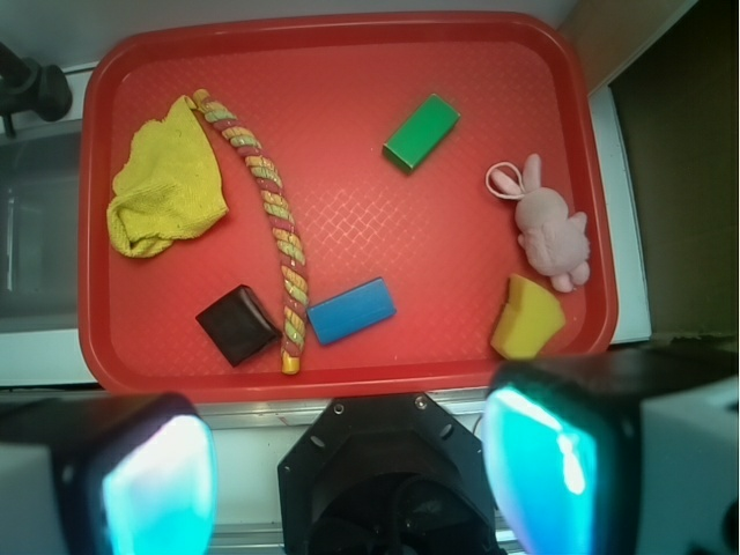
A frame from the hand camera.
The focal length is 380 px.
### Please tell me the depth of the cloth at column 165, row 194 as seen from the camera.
26.8 centimetres

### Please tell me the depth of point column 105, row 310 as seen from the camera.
28.7 centimetres

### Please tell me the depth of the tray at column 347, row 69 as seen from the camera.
30.0 centimetres

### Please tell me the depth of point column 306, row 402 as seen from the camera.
28.1 centimetres

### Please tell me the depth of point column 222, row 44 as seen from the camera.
29.5 centimetres

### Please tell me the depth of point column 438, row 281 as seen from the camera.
28.9 centimetres

